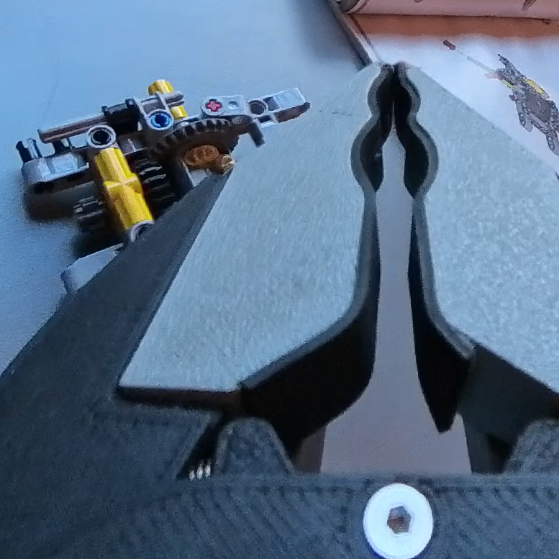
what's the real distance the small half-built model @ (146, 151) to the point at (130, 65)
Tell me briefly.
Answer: 5.0cm
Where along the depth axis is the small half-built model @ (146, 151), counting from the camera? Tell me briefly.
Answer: 17.7cm or so.
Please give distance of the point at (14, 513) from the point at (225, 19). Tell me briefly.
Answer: Around 21.0cm, point to point.
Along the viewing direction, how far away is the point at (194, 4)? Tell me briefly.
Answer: Maybe 23.0cm.
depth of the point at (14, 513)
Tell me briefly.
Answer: Looks like 6.7cm.
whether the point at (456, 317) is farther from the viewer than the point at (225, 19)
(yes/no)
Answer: no
